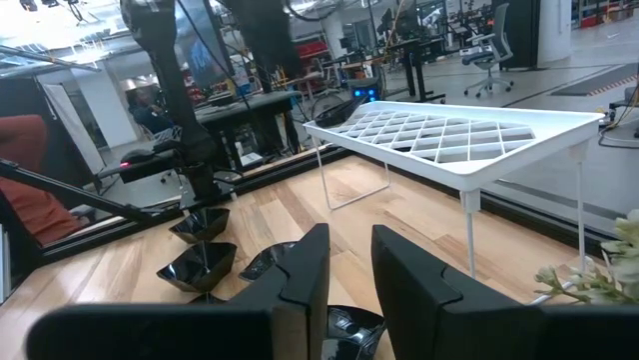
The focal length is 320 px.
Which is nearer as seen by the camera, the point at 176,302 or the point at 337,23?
the point at 176,302

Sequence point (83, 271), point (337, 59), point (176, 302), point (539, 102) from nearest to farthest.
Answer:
point (176, 302), point (83, 271), point (539, 102), point (337, 59)

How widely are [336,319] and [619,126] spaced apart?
3385mm

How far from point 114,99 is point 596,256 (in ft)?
15.39

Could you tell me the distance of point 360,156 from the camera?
0.76 metres

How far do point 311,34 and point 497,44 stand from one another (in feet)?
8.15

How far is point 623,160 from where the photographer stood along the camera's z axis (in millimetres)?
2172

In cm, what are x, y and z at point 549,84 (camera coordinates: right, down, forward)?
(269.0, -113.5, 374.5)

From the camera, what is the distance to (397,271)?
0.08 meters

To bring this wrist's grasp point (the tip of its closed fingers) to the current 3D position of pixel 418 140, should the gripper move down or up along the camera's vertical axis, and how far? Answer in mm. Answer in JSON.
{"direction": "up", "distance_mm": 60}

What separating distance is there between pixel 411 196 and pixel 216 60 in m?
0.87

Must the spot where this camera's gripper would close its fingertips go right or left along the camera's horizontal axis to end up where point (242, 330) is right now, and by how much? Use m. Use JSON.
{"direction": "left", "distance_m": 0.019}

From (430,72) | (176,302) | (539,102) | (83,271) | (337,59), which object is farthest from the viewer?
(430,72)

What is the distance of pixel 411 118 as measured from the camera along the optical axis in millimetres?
417

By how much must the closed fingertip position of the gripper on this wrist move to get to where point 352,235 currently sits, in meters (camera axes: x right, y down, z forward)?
(0.037, 0.059, 0.359)

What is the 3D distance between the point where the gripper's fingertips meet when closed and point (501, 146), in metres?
0.20

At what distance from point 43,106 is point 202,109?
3053mm

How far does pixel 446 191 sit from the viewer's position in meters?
0.53

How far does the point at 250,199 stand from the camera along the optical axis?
0.68m

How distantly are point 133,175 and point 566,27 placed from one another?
545.6 centimetres

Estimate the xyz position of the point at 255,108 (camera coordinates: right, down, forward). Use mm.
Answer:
(-238, -270, 1194)

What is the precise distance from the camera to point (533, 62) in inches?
171.42

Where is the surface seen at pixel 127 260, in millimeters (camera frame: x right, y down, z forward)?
(-334, 137, 558)

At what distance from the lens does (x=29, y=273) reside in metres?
0.59

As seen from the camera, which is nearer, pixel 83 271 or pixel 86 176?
pixel 83 271

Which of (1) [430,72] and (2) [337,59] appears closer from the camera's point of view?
(2) [337,59]

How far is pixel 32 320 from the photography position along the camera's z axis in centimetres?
45.5
